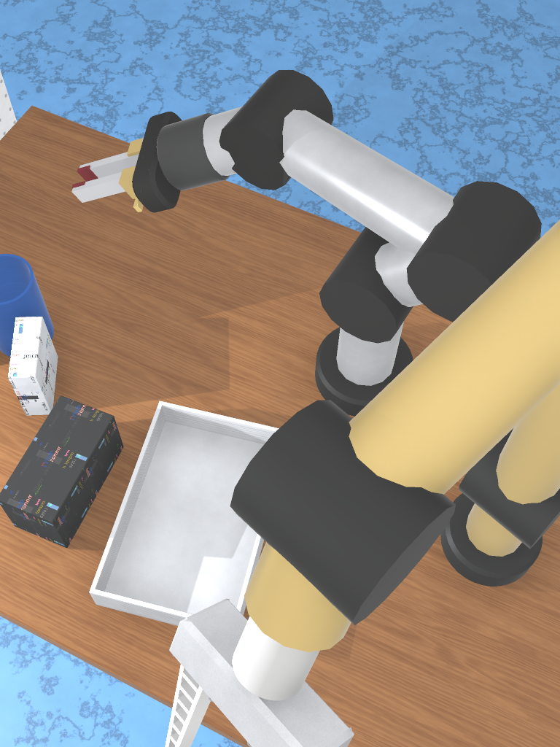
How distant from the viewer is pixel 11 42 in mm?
2273

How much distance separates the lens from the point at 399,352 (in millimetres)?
996

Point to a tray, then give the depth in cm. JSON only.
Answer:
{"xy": [182, 519], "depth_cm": 92.6}

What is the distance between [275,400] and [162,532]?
0.195 metres

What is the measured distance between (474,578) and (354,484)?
20.91 inches

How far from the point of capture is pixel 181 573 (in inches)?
35.31

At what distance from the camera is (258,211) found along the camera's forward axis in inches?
45.01

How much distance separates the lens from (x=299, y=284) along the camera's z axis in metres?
1.085

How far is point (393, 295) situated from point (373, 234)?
7.0 centimetres

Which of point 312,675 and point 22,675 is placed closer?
point 312,675

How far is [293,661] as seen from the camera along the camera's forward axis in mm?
461

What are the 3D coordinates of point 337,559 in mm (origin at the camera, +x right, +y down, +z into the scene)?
(26, 83, 398)

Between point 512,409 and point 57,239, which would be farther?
point 57,239

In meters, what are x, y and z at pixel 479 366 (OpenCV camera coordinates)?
(0.091, -0.003, 0.407)

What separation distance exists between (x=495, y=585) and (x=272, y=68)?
167.7 cm

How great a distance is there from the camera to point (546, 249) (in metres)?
0.417

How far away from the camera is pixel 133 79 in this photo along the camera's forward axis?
2210 mm
